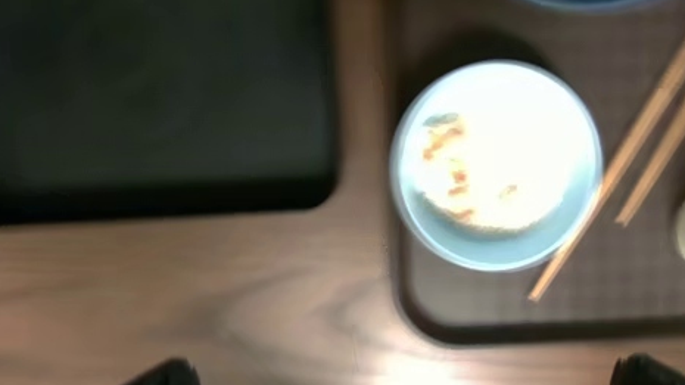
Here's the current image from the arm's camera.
1. Say how far the small light-blue bowl near [497, 165] is from the black tray near [120, 80]. (in millimeters) Format: JSON
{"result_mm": 249}
2. How wide is the small light-blue bowl from the gripper's point of view, in millimeters? Format: JSON
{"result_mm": 124}
3. What's the distance from my viewpoint to the black tray, in millimeters? Format: JSON
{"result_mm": 305}
